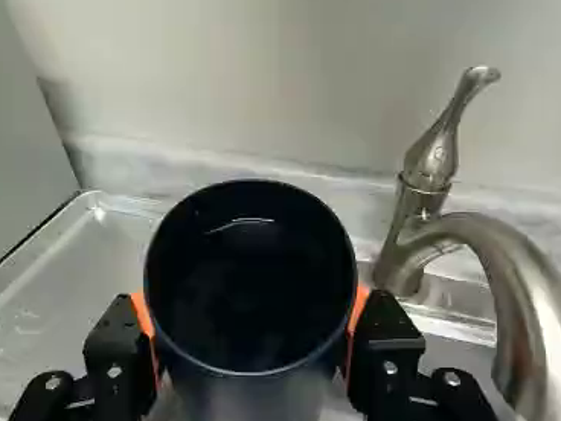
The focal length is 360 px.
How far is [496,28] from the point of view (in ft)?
1.19

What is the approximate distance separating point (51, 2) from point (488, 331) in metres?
0.65

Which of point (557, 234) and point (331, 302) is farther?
point (557, 234)

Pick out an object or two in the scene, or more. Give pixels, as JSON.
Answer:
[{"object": "cup", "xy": [250, 340]}]

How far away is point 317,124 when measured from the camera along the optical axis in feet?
1.52

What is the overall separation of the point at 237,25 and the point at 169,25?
85 mm

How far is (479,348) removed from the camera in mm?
405

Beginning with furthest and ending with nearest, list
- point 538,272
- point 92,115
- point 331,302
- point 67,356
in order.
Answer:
point 92,115
point 67,356
point 538,272
point 331,302

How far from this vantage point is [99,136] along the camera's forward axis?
1.801 feet

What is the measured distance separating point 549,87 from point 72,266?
596 millimetres

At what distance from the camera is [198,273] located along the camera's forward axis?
15.3cm

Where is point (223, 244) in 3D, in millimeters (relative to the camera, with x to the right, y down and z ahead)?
(-25, 15, 155)

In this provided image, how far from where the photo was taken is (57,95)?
1.725ft

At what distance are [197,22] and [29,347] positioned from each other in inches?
16.25

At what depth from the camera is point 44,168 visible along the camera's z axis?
47.5 cm

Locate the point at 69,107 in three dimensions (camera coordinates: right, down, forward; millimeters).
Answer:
(-327, -159, 535)

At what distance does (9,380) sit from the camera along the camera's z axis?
0.34 meters

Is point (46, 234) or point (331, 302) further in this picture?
point (46, 234)
